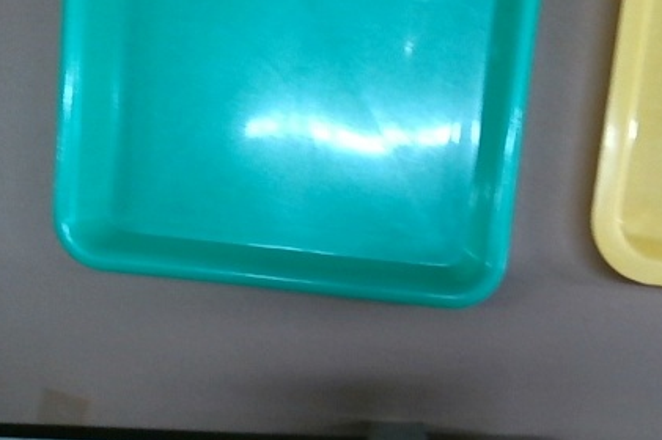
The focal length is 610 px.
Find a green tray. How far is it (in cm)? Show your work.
Pixel: (297, 69)
Opposite edges: (62, 83), (524, 102)
Apparent size = sqrt((524 - 62)**2 + (102 - 83)**2) = 462 px
Physical size ~ 25.0 cm
Depth = focal length * physical size / apparent size = 610 * 25.0 / 462 = 33.0 cm
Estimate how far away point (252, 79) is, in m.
0.348
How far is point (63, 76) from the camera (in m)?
0.328
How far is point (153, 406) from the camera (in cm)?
37.3
